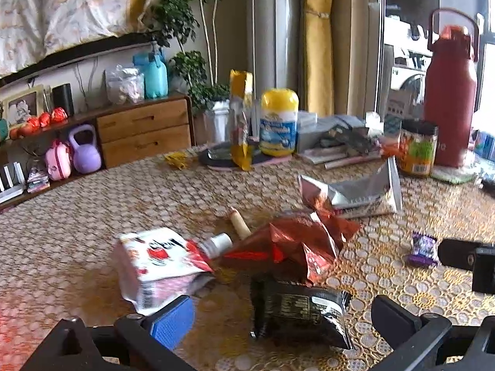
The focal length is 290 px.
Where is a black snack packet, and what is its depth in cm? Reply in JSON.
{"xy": [300, 311], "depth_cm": 17.2}
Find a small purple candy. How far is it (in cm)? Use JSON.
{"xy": [423, 250], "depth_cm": 24.8}
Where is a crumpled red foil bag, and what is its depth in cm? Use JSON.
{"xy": [290, 243], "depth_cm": 21.3}
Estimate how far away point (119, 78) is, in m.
1.173
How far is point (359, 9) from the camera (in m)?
1.139
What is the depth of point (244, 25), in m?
1.385
